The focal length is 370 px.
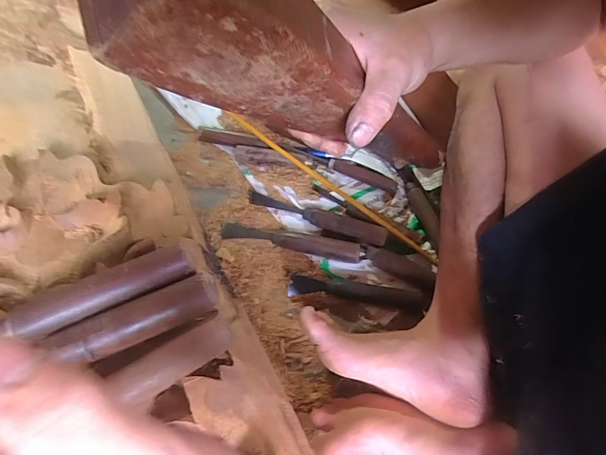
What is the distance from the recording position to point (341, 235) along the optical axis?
0.542 meters

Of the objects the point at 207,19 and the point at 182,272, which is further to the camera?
the point at 182,272

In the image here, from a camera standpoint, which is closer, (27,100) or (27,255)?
(27,255)

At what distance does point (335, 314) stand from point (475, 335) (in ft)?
0.611

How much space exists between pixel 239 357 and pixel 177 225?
0.150m

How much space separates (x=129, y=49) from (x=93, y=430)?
128mm

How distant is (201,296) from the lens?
263 mm

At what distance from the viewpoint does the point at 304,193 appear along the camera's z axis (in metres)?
0.604

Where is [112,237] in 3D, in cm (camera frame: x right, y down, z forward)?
(-16.0, 0.9, 33.0)

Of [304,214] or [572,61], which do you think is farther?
[304,214]

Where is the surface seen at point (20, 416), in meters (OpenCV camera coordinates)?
(-0.068, 0.046, 0.094)

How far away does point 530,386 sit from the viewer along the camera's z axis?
12.94 inches

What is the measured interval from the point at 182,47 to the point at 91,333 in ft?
0.641

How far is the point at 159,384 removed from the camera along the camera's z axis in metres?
0.247

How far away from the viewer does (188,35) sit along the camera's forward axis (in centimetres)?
14.6

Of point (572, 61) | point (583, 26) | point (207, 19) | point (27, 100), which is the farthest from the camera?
point (27, 100)

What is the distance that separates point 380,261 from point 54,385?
459 mm

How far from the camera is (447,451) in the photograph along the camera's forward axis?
13.30 inches

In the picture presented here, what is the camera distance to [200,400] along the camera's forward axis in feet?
0.813

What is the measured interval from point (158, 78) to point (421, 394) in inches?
14.17

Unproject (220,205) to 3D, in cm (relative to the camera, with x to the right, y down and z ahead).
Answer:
(-12.9, -3.3, 60.3)

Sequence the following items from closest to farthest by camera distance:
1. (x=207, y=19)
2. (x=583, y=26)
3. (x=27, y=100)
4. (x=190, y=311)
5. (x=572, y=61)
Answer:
(x=207, y=19)
(x=190, y=311)
(x=583, y=26)
(x=572, y=61)
(x=27, y=100)

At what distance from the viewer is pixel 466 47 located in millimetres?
287
